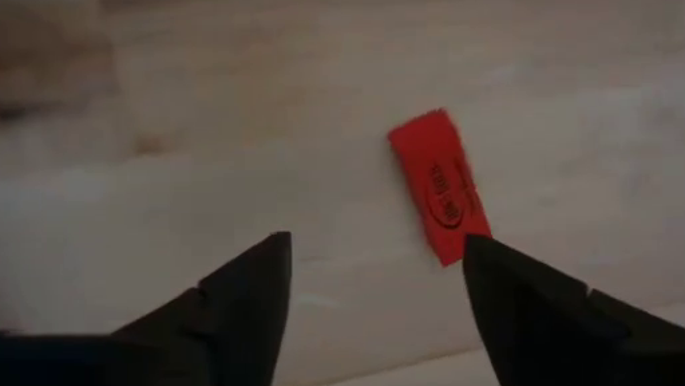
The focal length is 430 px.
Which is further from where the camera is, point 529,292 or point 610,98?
point 610,98

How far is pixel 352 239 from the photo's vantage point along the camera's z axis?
6.11 inches

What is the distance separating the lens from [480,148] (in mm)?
155

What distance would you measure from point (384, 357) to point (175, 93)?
0.123m

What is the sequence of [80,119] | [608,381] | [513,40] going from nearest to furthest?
[608,381], [80,119], [513,40]

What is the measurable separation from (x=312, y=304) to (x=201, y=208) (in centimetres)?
5.3

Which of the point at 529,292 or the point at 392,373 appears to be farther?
the point at 392,373

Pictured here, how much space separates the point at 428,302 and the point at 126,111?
0.125m

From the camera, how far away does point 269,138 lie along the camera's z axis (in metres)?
0.139

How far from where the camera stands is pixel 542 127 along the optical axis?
157 millimetres

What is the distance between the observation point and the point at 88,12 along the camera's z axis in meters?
0.118

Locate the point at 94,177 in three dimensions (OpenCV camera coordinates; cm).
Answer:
(-7.5, -0.5, 13.1)

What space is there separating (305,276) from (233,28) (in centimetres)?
8.6

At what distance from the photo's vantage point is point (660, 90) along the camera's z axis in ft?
0.536

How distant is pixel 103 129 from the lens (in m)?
0.127

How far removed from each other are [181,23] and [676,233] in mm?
211

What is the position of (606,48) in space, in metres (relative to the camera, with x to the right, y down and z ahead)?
(0.096, -0.052, 0.154)

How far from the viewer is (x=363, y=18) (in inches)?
5.28

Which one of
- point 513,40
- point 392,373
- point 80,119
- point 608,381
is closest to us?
point 608,381

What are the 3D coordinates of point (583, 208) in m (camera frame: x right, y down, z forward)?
(0.096, 0.006, 0.171)

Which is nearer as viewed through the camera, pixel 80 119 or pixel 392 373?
pixel 80 119

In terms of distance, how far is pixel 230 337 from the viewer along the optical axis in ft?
0.211

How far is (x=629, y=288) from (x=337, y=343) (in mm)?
130
